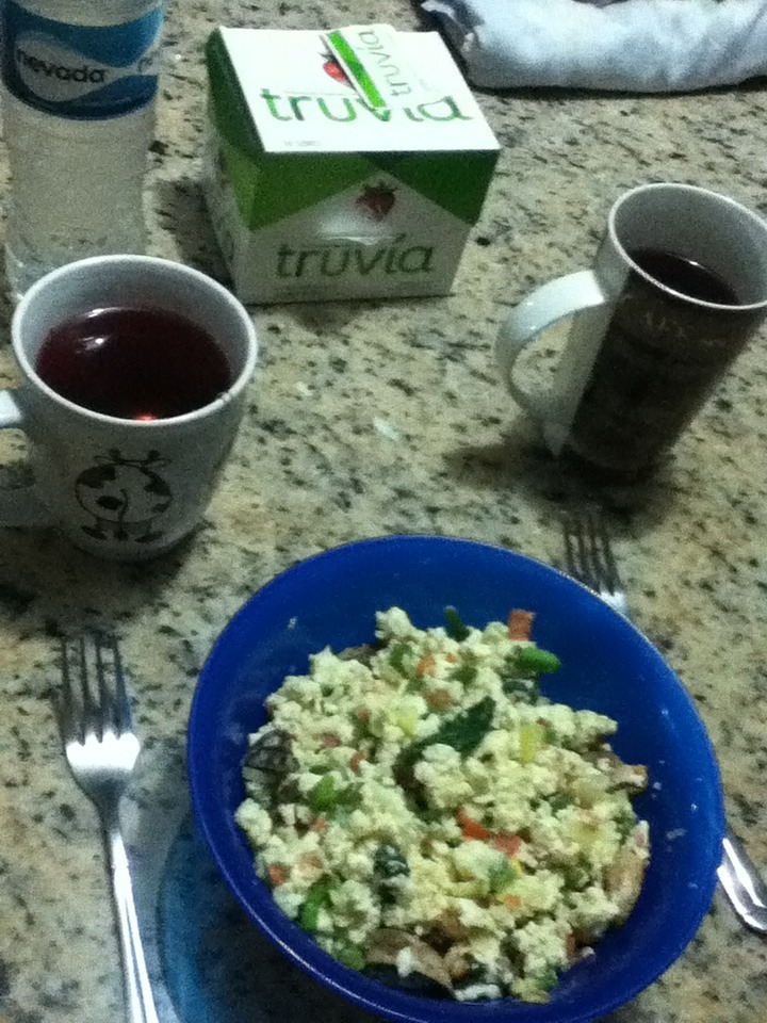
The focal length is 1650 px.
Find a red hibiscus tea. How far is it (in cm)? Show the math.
Location: (134, 362)
Edge pixels: (38, 354), (230, 371)
Span in the image = √((230 − 38)² + (371 − 354)²) = 193 px
Real span ≈ 7.1 cm
Distance = focal length × real span / span in the image = 1650 × 7.1 / 193 = 60.7 cm
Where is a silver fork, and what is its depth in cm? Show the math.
Location: (593, 558)
Edge pixels: (573, 516), (626, 616)
Span in the image = √((626 − 573)² + (616 − 516)²) = 113 px
Real span ≈ 4.6 cm
Distance = focal length × real span / span in the image = 1650 × 4.6 / 113 = 67.2 cm
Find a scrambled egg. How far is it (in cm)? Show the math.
Location: (444, 809)
Edge pixels: (268, 703), (623, 918)
Span in the image = √((623 − 268)² + (918 − 703)²) = 415 px
Real span ≈ 14.1 cm
Distance = focal length × real span / span in the image = 1650 × 14.1 / 415 = 56.1 cm
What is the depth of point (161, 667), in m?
0.610
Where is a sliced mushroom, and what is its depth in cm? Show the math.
Location: (417, 951)
Edge pixels: (371, 938), (450, 975)
Span in the image = √((450 − 371)² + (975 − 938)²) = 87 px
Real span ≈ 2.8 cm
Distance = focal length × real span / span in the image = 1650 × 2.8 / 87 = 53.1 cm
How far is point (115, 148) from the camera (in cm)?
68.9
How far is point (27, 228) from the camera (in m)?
0.708
